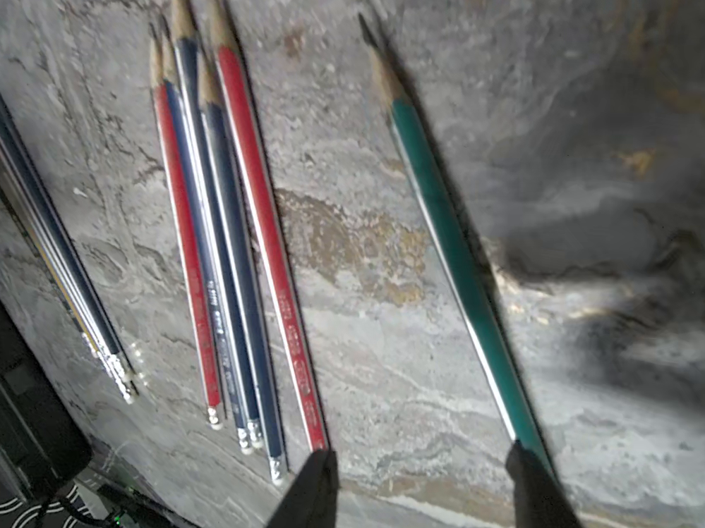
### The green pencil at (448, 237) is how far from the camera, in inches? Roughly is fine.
4 in.

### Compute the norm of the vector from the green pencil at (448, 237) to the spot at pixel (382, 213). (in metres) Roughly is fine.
0.02 m.

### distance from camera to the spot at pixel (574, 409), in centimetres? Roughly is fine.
11 cm.

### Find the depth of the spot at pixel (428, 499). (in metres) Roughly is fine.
0.17 m.

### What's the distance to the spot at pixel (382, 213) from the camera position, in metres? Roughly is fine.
0.12 m.

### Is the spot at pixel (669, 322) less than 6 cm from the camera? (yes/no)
No.

